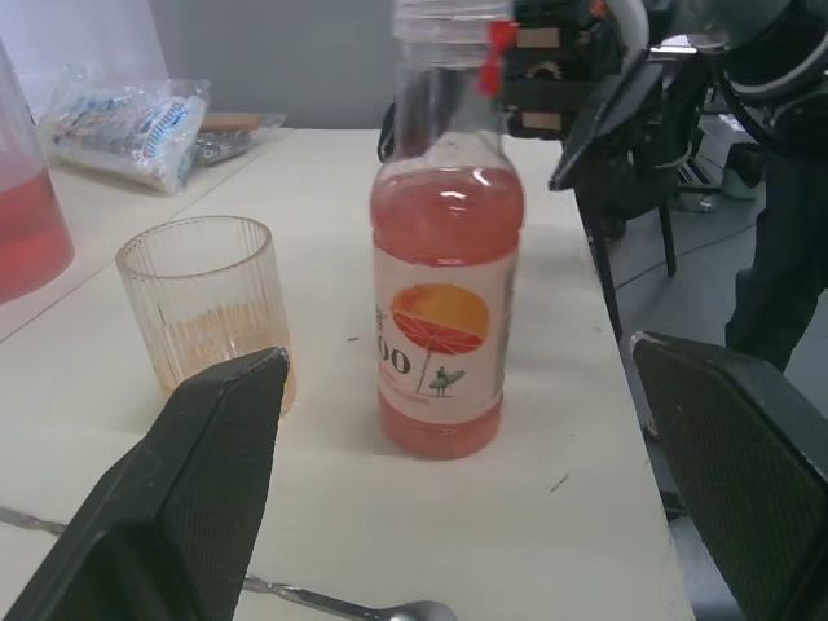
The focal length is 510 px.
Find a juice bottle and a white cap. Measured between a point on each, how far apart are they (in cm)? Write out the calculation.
Juice bottle: pixel (446, 197), depth ≈ 18.6 cm
White cap: pixel (461, 22), depth ≈ 16.0 cm
Gap across the image ≈ 5.0 cm
Depth gap = 18.6 - 16.0 = 2.6 cm
Straight-line distance = √(gap across the image² + depth gap²) = √(5.0² + 2.6²) = 5.6 cm
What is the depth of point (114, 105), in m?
0.588
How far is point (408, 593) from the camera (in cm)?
18.9
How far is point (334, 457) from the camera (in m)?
0.246
